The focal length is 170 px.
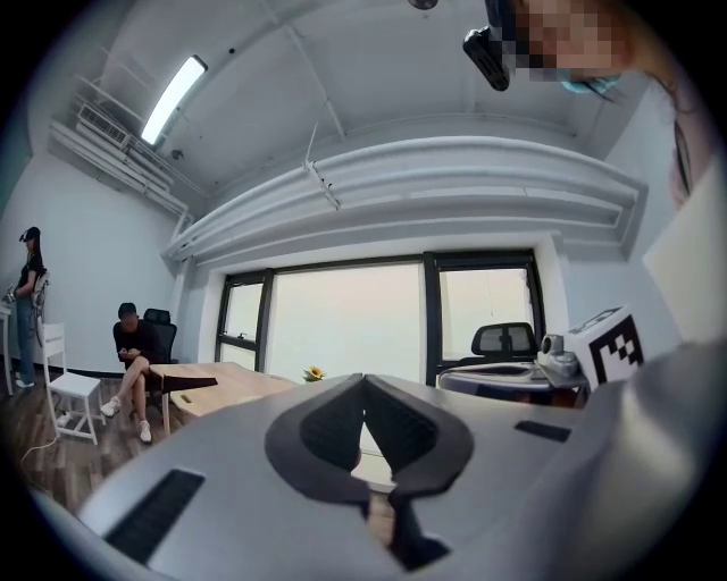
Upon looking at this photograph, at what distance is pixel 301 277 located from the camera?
5.867 feet

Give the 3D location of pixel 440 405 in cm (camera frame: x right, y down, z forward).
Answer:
(3.5, 5.3, 6.5)

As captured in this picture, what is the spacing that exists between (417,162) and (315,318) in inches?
58.58

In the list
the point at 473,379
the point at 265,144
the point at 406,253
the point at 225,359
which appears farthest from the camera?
the point at 225,359

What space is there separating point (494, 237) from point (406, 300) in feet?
2.699

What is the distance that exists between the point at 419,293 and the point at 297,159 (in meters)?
1.989

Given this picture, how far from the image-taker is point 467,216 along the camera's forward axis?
1039 mm

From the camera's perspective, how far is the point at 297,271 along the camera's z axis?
178.0 cm

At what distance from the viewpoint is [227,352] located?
1.909 metres

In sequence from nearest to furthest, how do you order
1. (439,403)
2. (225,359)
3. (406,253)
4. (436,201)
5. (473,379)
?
(439,403), (473,379), (436,201), (406,253), (225,359)

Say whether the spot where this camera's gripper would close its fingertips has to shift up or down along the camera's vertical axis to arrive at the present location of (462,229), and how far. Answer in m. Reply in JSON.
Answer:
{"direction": "up", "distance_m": 0.452}

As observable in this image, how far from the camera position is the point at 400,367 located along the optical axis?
1.277 metres

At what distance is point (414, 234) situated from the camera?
1.138m

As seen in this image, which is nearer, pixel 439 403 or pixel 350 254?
pixel 439 403

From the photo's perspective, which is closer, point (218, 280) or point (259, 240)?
point (259, 240)

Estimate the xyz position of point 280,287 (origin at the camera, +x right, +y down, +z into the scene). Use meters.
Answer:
(-0.941, -0.007, 1.858)

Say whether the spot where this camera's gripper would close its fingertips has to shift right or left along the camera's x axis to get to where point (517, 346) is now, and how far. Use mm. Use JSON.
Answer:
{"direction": "right", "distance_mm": 829}

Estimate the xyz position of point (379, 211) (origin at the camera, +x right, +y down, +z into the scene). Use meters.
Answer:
(0.138, -0.598, 1.265)

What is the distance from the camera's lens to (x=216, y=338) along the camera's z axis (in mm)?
1914

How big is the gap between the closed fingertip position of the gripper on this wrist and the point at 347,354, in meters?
1.434

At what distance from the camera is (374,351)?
4.500 feet

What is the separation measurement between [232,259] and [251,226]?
74.8 cm

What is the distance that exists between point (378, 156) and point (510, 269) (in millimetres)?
1295

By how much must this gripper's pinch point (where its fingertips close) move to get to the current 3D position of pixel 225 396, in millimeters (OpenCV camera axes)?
(-741, 530, 574)

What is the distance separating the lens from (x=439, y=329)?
118.9cm

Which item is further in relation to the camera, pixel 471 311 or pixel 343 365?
pixel 343 365

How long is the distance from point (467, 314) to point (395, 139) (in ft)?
5.518
